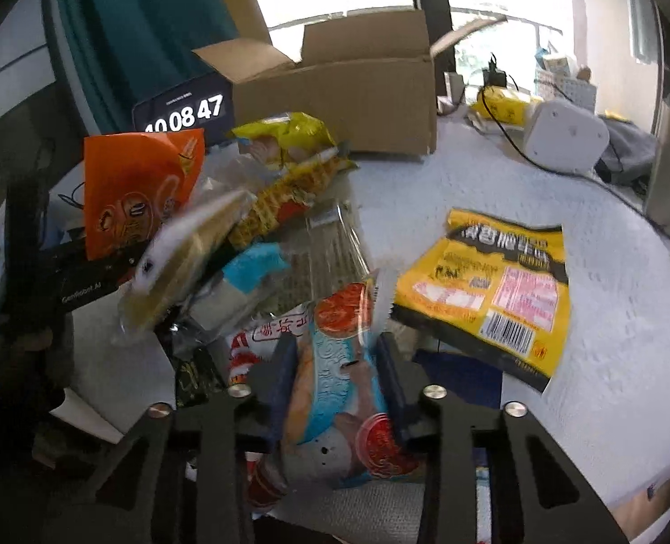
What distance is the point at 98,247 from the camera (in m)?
0.154

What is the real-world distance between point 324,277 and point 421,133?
213 millimetres

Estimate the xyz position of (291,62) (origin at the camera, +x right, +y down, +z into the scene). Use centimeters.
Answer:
(-8.9, -43.2, 44.5)

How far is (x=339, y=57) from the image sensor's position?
1.412 ft

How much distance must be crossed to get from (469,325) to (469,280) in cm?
4.1

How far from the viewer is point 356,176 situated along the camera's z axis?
12.25 inches

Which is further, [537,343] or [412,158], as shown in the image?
[412,158]

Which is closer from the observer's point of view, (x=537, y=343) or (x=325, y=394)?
(x=325, y=394)

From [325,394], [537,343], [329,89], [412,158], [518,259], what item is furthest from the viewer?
[412,158]

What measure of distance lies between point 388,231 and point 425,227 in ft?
0.108

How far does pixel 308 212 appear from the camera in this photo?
0.225 meters

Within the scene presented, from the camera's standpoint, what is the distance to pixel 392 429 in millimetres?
74

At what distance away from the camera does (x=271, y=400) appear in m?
0.076

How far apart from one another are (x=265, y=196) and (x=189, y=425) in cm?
15.0

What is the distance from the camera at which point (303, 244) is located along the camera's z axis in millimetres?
207

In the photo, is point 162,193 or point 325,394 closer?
point 325,394

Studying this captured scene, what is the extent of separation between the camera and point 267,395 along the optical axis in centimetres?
7.8

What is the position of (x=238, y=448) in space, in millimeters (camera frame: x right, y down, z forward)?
(-25, 46, 58)

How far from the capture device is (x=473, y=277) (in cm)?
16.0

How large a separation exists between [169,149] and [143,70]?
0.544 meters

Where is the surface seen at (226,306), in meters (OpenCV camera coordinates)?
(-0.063, 0.020, 0.151)

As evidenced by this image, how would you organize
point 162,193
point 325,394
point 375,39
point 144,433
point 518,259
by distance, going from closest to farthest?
1. point 144,433
2. point 325,394
3. point 518,259
4. point 162,193
5. point 375,39

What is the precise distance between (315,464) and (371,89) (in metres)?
0.335
